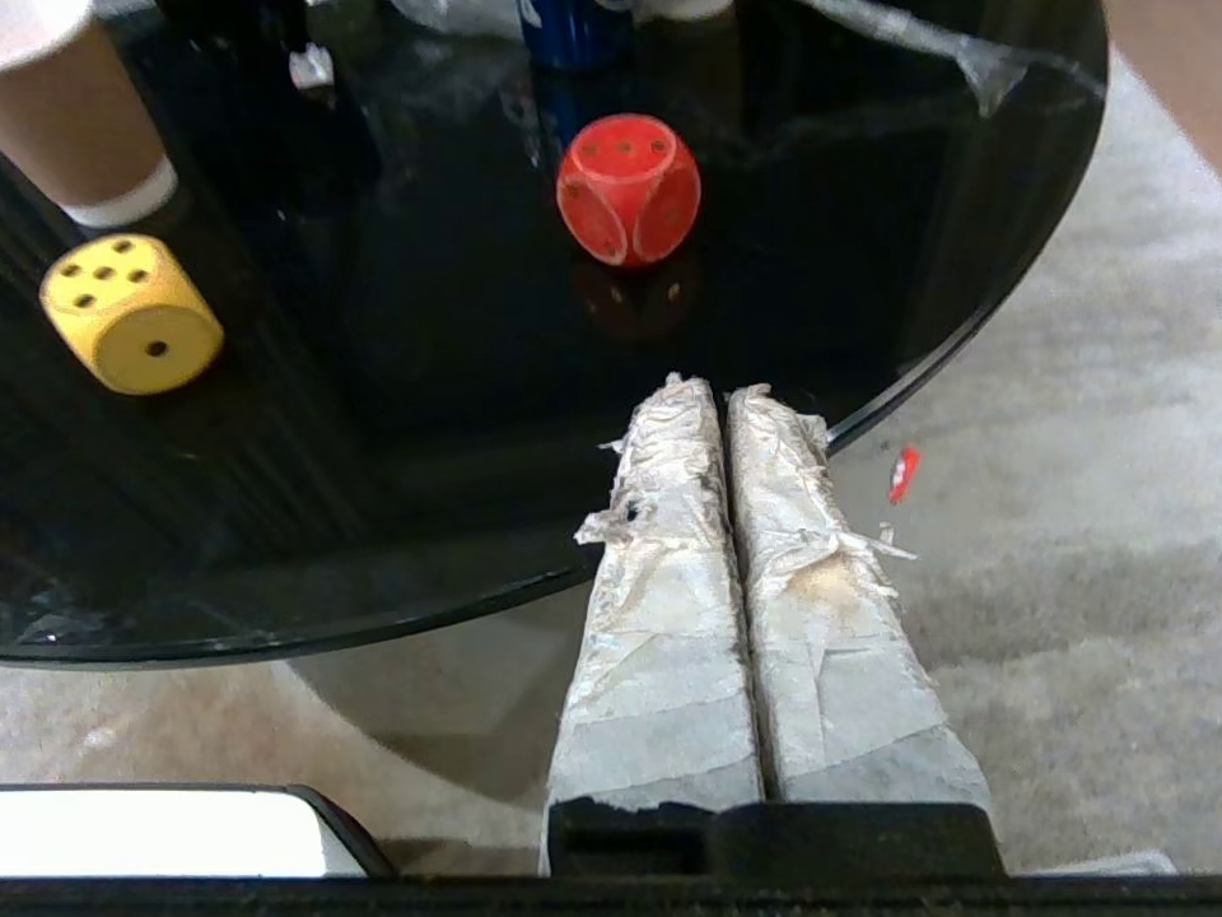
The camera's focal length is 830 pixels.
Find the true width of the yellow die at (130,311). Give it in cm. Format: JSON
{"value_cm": 5.3}

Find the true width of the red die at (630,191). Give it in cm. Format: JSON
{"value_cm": 6.7}

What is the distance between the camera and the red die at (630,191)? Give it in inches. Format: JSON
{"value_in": 13.9}

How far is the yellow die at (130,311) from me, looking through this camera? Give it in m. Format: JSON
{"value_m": 0.328}

